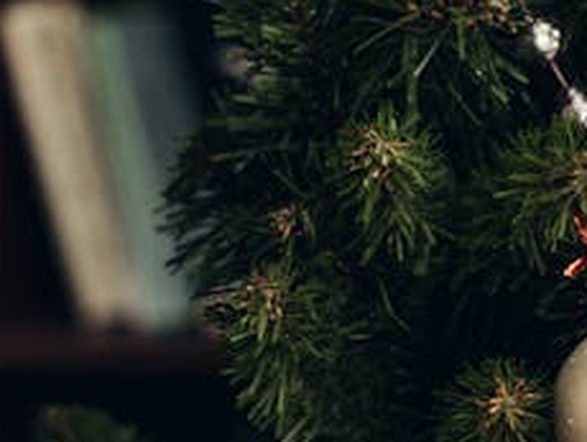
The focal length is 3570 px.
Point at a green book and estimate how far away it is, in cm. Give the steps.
Pixel: (146, 136)
Edges: (133, 1), (162, 328)
Size in pixels = √((162 - 133)² + (328 - 1)²) = 328 px
True size ≈ 20.9 cm
Distance = focal length × true size / size in pixels = 3570 × 20.9 / 328 = 227.5 cm
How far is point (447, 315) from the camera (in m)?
1.149
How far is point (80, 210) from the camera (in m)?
2.266
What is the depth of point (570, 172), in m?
1.101
